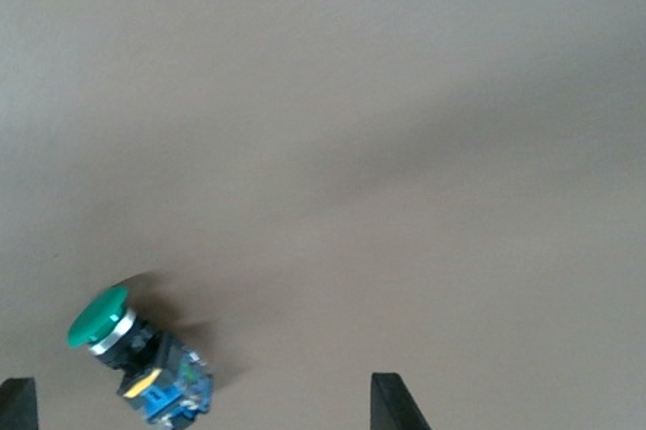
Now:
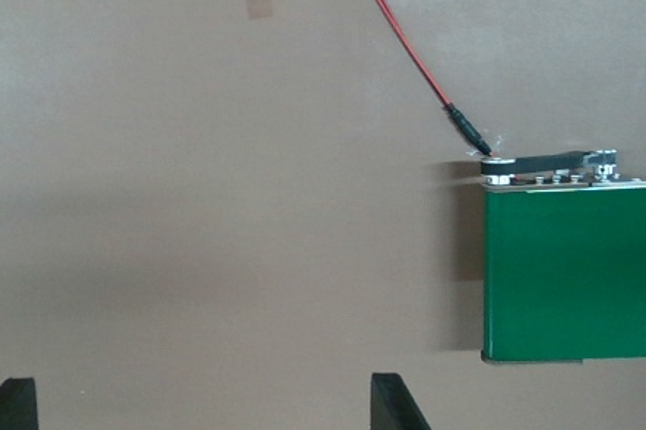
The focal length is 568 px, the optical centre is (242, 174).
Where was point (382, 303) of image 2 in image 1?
out of view
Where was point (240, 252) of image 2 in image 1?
[506, 281]
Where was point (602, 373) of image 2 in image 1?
out of view
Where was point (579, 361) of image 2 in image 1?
out of view
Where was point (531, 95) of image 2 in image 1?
out of view
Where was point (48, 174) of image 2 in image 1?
[121, 263]
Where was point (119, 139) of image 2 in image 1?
[230, 159]
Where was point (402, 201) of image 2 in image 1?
out of view
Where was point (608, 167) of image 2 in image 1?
out of view
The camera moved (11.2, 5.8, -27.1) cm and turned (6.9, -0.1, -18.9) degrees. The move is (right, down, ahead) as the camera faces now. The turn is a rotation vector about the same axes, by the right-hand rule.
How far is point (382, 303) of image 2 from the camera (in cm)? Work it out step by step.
In image 1: out of view, so can't triangulate
Depth ~ 55.9 cm
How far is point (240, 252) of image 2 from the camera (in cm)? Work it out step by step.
In image 1: (506, 281)
Lens distortion: small
With the camera's turn undone = (506, 281) rotated by (-6.9, 0.1, 18.9) degrees = (455, 437)
Disparity in x = 455 - 240 = 215 px
Pixels from centre = 455 - 242 = 213 px
Depth = (focal length * move right - pixels from centre * move ahead) / disparity = (568 * 11.2 - 213 * (-27.1)) / 215 = (6361.6 - (-5772.3)) / 215 = 12133.9 / 215 = 56.4 cm
